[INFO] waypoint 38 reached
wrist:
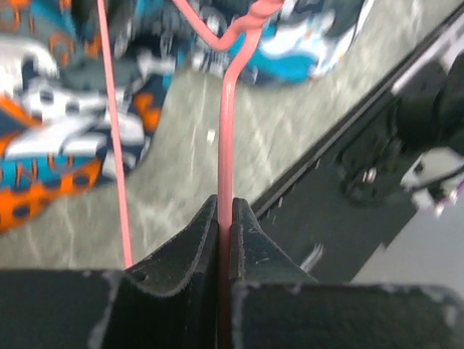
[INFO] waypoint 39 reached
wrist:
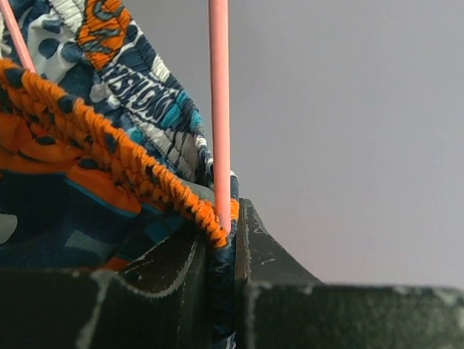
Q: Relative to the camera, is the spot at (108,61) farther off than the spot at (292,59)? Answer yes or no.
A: no
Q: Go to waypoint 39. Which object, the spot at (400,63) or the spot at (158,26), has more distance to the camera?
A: spot at (158,26)
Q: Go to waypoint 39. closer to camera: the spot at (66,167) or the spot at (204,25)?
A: spot at (66,167)
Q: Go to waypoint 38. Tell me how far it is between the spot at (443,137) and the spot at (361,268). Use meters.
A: 0.154
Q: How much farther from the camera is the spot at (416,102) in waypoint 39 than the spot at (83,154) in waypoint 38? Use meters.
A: 0.093
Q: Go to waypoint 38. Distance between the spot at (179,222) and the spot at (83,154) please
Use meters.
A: 0.099
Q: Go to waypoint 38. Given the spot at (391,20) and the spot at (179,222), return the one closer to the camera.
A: spot at (179,222)
